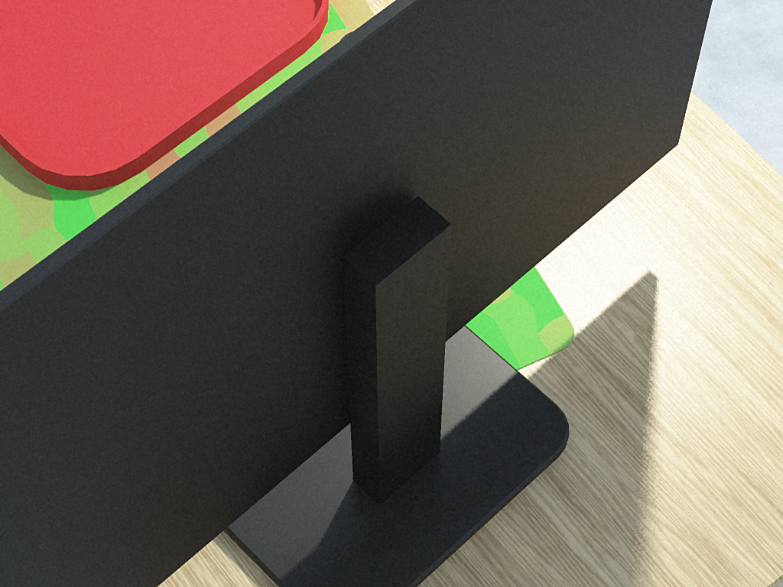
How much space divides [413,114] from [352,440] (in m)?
0.29

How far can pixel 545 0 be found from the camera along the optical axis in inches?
33.97

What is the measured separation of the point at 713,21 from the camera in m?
2.32

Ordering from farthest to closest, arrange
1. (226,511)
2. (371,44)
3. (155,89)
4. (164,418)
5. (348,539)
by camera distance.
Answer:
(155,89)
(348,539)
(226,511)
(164,418)
(371,44)

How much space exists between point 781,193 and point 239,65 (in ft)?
1.37

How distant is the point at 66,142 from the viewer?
49.68 inches

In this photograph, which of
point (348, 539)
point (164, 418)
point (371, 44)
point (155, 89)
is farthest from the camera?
point (155, 89)

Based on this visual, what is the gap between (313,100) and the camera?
758mm

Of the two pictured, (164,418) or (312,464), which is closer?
(164,418)

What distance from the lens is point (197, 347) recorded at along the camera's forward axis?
0.83 metres

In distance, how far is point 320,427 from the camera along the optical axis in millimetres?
1013

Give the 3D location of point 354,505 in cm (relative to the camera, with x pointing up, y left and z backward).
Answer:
(-13.7, 2.4, -110.0)

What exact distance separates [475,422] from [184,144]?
318mm

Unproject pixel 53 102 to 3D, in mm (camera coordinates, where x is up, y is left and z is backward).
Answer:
(144, 255, -1281)

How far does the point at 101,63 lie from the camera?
1.30m

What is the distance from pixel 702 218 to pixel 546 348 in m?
0.16

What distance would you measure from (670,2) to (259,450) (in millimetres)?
351

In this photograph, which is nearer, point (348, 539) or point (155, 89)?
point (348, 539)

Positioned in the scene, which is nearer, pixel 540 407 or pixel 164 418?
pixel 164 418

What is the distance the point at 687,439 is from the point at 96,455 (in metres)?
0.46

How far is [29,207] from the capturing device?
48.62 inches

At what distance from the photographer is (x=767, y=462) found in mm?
1128

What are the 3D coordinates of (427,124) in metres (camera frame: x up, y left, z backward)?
(0.085, -0.018, -0.857)
